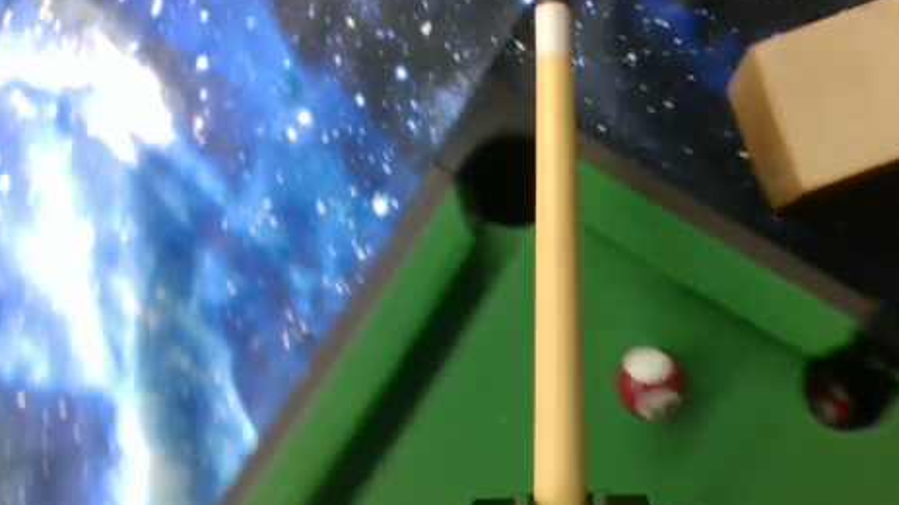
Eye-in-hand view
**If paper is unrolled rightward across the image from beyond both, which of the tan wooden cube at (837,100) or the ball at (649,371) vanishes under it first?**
the ball

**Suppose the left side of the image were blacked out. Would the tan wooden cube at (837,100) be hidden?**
no

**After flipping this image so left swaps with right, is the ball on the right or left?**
left

